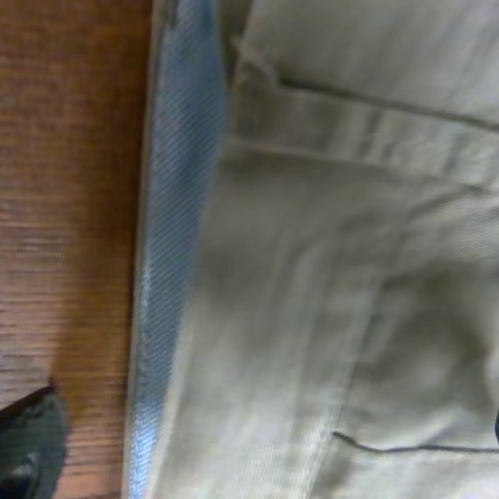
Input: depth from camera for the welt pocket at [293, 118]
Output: 9.1 centimeters
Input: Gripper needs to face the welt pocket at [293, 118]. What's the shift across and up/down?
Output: 0.3 centimeters right and 5.6 centimeters up
